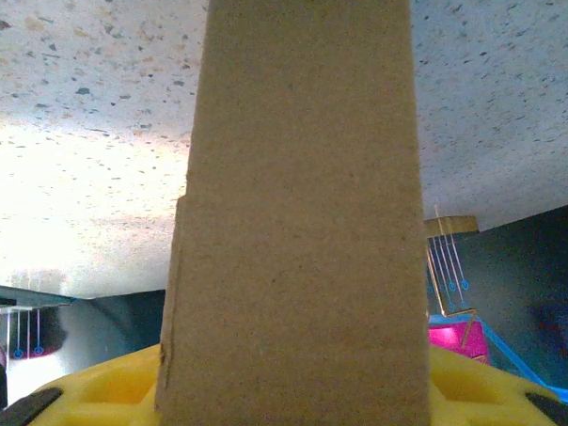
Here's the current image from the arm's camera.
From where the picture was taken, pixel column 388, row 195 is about 0.064 meters away.
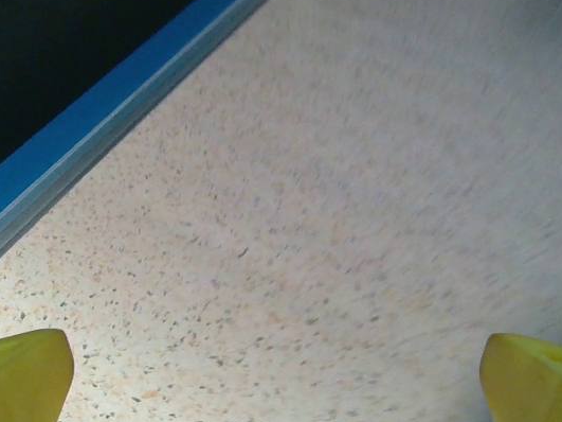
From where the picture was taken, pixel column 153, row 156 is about 0.300 meters away.
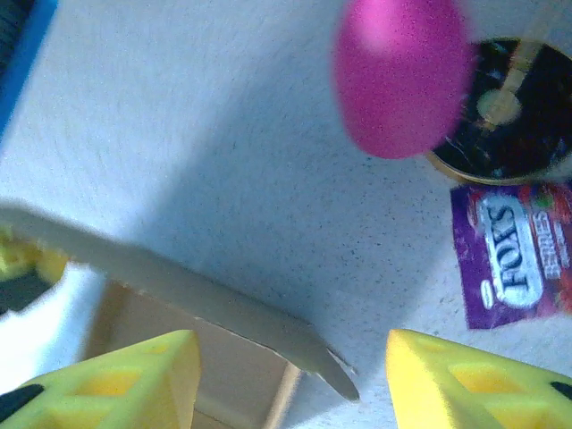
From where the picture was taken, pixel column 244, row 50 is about 0.471 meters away.
